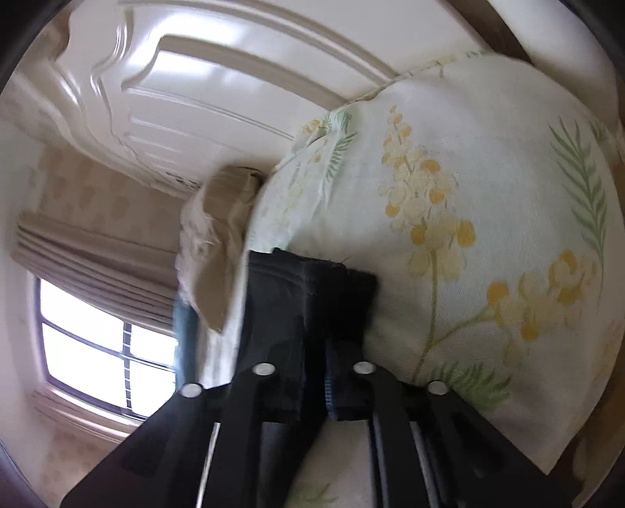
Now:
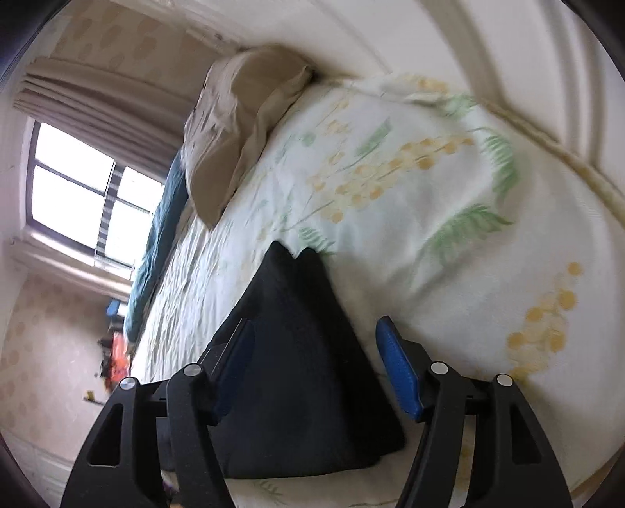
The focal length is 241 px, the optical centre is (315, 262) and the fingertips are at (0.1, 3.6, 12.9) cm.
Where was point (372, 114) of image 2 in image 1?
[292, 168]
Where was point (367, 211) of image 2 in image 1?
[299, 204]
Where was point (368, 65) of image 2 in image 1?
[281, 142]
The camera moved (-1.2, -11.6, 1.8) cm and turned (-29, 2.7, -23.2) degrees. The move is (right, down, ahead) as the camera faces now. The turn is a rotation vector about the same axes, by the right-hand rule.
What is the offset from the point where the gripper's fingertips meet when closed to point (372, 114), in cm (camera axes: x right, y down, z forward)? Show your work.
Same point in image 1: (292, 168)
Lens distortion: large, but it mostly cancels out here
Corrected for the turn = (292, 168) rotated by (29, -2.7, 23.2) degrees = (357, -30)
Shift in y = -30 - 114 = -144 px
Pixels from centre = -30 - 262 = -292 px
Depth = (focal length · move down - pixels from centre · move ahead) / shift = (241 · (-11.6) - (-292) · 1.8) / (-144) = (-2795.6 - (-525.6)) / (-144) = -2270 / (-144) = 15.8 cm
Right of the camera ≈ 4.4 cm
Down from the camera ≈ -11.5 cm
From the fingertips = (right, down, depth) - fingertips = (4.4, -11.5, 15.8) - (0.1, 3.6, 12.9) = (4.3, -15.1, 2.9) cm
Between the fingers? no
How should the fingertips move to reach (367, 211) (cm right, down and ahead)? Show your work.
Same point in image 1: (299, 204)
Lens distortion: small
Corrected for the turn = (299, 204) rotated by (29, -2.7, 23.2) degrees = (343, 40)
Shift in y = 40 - 211 = -171 px
Pixels from centre = 40 - 262 = -222 px
Depth = (focal length · move down - pixels from centre · move ahead) / shift = (241 · (-11.6) - (-222) · 1.8) / (-171) = (-2795.6 - (-399.6)) / (-171) = -2396 / (-171) = 14.0 cm
Right of the camera = (x - centre x) · depth / focal length = (367 - 315) · 14.0 / 241 = 3.0 cm
Down from the camera = (y - centre y) · depth / focal length = (211 - 262) · 14.0 / 241 = -3.0 cm
From the fingertips = (right, down, depth) - fingertips = (3.0, -3.0, 14.0) - (0.1, 3.6, 12.9) = (2.9, -6.6, 1.1) cm
Between the fingers? no
